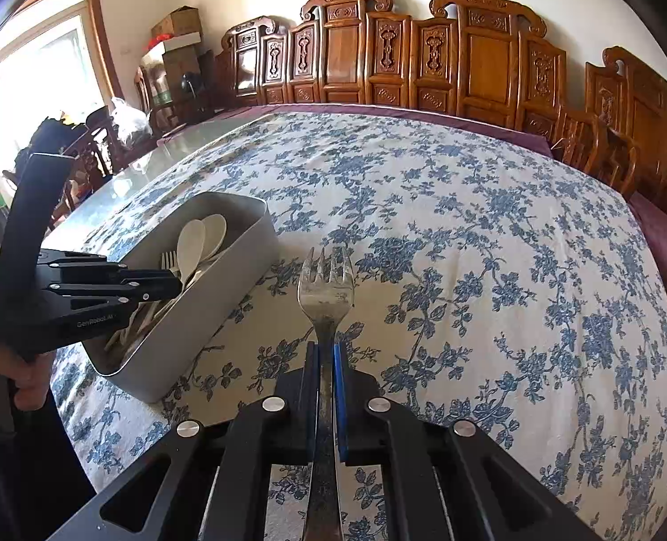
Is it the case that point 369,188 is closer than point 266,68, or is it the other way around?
point 369,188

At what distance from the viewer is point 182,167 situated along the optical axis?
1.715ft

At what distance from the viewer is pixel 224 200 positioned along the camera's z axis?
280 mm

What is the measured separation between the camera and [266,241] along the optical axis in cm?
24.2

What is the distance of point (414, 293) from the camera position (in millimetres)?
223

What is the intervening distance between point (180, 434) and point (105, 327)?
106 millimetres

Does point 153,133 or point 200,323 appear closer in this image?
point 200,323

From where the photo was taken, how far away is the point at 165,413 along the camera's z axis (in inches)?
6.44

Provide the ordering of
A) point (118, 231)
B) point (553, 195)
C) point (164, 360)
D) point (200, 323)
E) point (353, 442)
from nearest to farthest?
point (353, 442), point (164, 360), point (200, 323), point (553, 195), point (118, 231)

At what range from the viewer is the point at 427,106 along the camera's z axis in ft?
3.364

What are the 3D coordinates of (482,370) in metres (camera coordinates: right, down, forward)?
(0.109, 0.071, 0.168)

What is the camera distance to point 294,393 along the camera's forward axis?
0.280 feet

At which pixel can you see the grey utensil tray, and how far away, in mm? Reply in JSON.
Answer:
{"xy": [220, 286], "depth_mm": 205}

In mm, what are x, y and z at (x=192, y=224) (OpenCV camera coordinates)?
(-158, -53, 279)

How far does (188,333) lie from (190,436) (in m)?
0.146

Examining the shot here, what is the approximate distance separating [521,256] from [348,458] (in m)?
0.270

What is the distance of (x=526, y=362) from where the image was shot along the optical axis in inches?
6.46

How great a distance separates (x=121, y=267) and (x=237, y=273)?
102 mm
